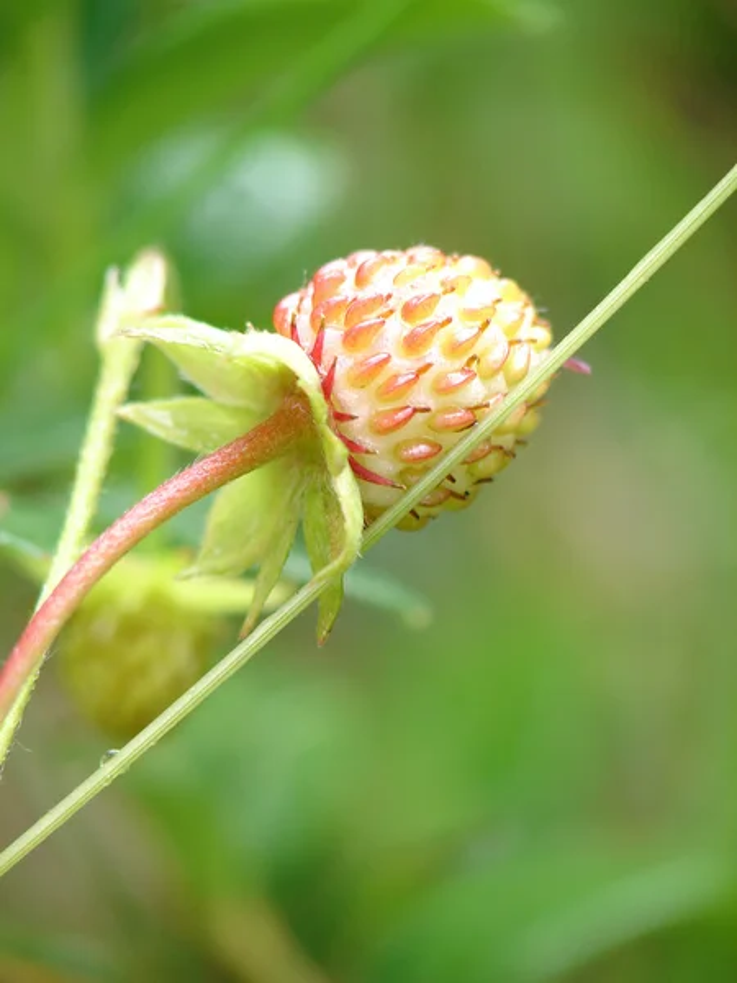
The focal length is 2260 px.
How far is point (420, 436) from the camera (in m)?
0.091
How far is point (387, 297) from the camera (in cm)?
9.2
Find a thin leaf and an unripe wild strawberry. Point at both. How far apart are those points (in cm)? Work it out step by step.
Thin leaf: at (190, 421), depth ≈ 9.6 cm
Unripe wild strawberry: at (418, 367), depth ≈ 9.1 cm
Offset in the image plane ≈ 1.0 cm
Depth offset = 9.6 - 9.1 = 0.5 cm
Distance = sqrt(offset in the image plane^2 + depth offset^2) = sqrt(1.0^2 + 0.5^2) = 1.1 cm
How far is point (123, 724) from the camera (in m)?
0.123
